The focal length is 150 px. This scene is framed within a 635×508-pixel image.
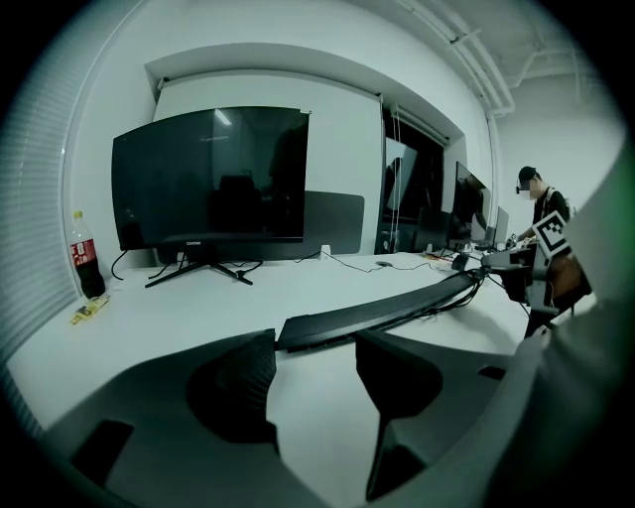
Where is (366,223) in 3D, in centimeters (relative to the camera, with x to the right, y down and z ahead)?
(29.3, -19.0, 84.3)

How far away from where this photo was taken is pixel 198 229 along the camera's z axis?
340mm

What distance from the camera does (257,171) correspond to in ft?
1.086

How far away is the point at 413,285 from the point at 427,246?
20.57 inches

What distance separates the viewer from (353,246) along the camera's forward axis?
2.002ft

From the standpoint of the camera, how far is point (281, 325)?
0.771 ft

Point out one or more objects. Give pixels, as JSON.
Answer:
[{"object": "keyboard", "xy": [396, 310]}]

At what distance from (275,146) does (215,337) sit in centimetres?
42.5

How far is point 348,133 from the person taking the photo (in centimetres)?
65.7

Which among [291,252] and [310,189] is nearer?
[291,252]

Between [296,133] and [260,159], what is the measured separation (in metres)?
0.113

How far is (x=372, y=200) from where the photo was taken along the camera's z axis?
0.814 m

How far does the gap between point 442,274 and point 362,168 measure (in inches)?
25.77

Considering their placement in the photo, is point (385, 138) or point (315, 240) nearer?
point (315, 240)

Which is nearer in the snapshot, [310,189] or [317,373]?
[317,373]

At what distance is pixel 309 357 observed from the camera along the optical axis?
0.175 meters

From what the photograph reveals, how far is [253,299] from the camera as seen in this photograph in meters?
0.305

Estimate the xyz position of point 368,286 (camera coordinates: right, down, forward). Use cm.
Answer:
(13.8, 8.0, 38.1)
